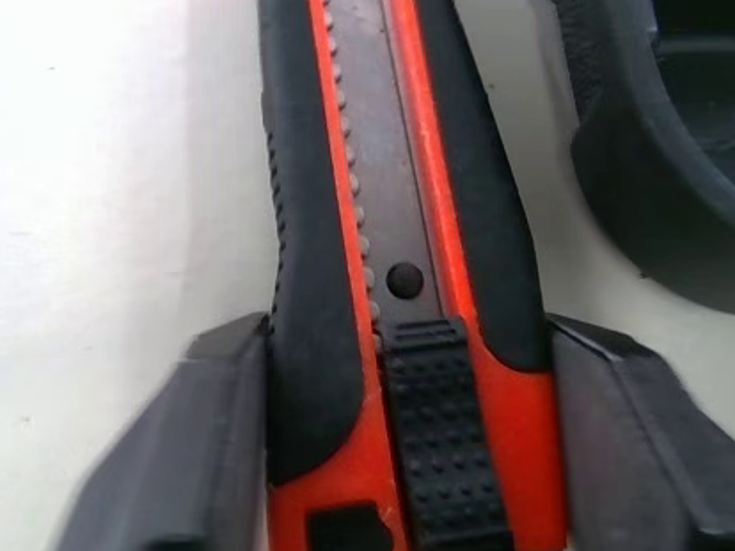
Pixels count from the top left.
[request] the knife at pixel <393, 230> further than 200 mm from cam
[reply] no
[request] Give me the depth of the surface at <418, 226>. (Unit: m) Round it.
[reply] I'd estimate 0.10 m.
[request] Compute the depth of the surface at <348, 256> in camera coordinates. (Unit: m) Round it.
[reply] Somewhere near 0.09 m.
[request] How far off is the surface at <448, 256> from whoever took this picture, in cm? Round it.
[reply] 9 cm or so.
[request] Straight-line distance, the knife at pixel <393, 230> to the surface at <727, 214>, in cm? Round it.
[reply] Best guess: 4 cm.
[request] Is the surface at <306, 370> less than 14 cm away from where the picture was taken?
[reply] yes
